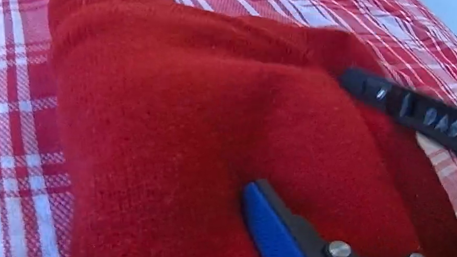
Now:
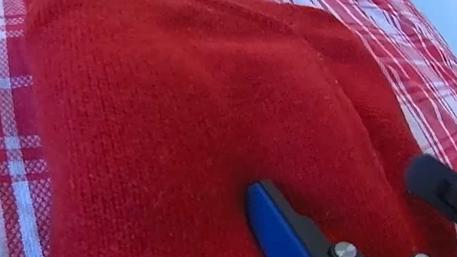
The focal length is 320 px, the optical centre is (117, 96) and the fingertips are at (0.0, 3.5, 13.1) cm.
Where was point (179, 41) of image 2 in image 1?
[198, 57]
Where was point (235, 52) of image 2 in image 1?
[252, 66]
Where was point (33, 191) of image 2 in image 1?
[52, 204]
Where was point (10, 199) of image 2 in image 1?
[30, 211]
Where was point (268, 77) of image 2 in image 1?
[282, 88]
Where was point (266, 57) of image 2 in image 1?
[281, 71]
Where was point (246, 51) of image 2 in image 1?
[263, 65]
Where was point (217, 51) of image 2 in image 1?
[233, 66]
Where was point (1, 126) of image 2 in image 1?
[23, 145]
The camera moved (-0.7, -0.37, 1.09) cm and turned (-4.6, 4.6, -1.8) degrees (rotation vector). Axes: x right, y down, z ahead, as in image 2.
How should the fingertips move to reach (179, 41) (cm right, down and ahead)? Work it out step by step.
Same point in image 1: (198, 57)
Lens distortion: small
Without the rotation = (198, 57) rotated by (4.6, -4.6, 1.8) degrees = (174, 34)
Disparity in y = 34 - 41 = -7 px, too small to triangulate
Depth ~ 14.2 cm
Right of the camera = (x - centre x) * depth / focal length = (179 - 117) * 14.2 / 320 = 2.8 cm
Down from the camera = (y - centre y) * depth / focal length = (41 - 96) * 14.2 / 320 = -2.4 cm
Offset = (right, down, depth) - fingertips = (2.8, -2.4, 14.2) - (0.0, 3.5, 13.1) = (2.8, -5.9, 1.1) cm
Would closing now pinch that exact spot? no
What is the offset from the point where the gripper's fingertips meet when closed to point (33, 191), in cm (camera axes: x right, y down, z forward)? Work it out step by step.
Same point in image 1: (52, 204)
Lens distortion: too large to triangulate
Depth ~ 14.5 cm
Right of the camera ~ -4.0 cm
Down from the camera ~ 4.6 cm
Offset = (right, down, depth) - fingertips = (-4.0, 4.6, 14.5) - (0.0, 3.5, 13.1) = (-4.0, 1.1, 1.4) cm
Would closing now pinch that exact spot? maybe
